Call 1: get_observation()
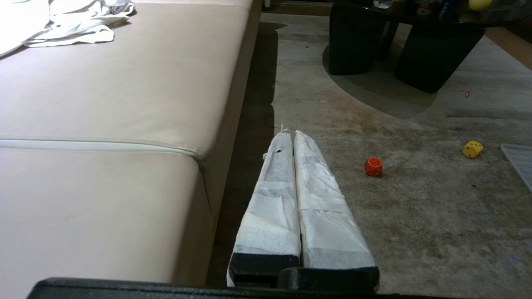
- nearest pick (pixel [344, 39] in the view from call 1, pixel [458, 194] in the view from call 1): Pixel [458, 194] in the view from call 1
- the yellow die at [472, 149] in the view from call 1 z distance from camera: 1.048 m
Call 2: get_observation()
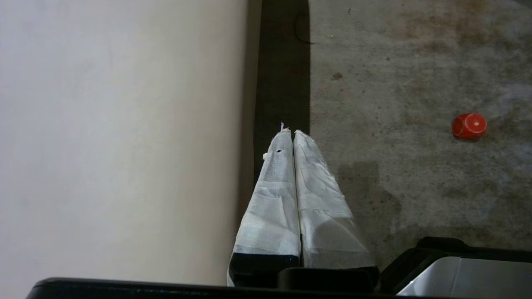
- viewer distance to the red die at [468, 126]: 0.605 m
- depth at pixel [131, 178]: 0.211 m
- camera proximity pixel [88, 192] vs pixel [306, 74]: Pixel [88, 192]
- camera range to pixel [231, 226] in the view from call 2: 0.227 m
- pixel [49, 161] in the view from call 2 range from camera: 0.212 m
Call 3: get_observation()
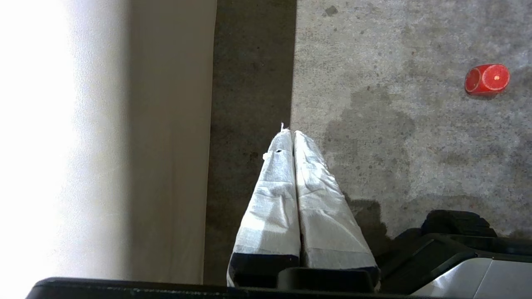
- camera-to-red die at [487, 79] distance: 0.490 m
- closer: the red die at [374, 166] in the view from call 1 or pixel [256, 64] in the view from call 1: The red die at [374, 166] in the view from call 1
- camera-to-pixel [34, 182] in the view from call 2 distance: 0.210 m
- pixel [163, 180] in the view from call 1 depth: 0.410 m
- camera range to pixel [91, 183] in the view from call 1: 0.400 m
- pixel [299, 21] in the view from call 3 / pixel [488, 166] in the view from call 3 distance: 0.488 m
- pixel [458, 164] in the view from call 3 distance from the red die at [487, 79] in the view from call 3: 0.171 m
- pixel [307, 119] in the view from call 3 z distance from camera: 0.557 m
